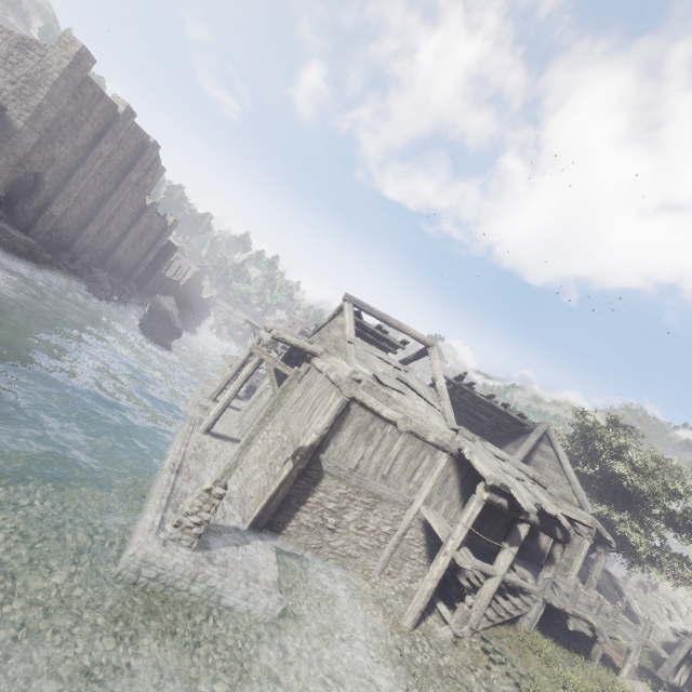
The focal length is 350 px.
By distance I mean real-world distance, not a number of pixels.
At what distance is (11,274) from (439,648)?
92.6ft

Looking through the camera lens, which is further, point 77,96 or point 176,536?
point 77,96

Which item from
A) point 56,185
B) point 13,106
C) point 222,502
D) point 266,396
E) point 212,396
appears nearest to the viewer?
point 222,502

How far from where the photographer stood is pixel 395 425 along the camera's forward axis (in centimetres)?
1223

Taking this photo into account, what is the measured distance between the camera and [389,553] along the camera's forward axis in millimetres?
12672

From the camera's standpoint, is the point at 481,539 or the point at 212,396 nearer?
the point at 481,539

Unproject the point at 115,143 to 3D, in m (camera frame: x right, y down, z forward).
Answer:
(-18.05, -15.85, 27.05)

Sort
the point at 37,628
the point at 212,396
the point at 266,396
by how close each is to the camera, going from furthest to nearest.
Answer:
the point at 212,396, the point at 266,396, the point at 37,628

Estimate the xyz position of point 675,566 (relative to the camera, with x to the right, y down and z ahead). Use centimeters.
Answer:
(2025, 1353, 2128)

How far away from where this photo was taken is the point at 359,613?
1044 centimetres

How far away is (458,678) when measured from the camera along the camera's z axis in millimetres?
9742

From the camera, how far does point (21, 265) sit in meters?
22.5

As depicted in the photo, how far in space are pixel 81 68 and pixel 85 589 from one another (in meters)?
29.1

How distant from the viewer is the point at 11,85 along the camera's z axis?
21000 millimetres

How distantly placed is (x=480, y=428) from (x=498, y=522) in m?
8.00

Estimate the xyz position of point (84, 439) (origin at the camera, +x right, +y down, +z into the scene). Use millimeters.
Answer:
(-8673, 3106, 11492)

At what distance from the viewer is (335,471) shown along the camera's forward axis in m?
11.6

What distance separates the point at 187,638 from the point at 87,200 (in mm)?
33467

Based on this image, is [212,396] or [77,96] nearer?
[212,396]

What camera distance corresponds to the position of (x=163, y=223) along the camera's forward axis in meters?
39.4

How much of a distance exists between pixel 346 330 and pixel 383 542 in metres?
8.05

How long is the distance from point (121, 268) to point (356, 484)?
1514 inches

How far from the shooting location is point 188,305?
63688 mm
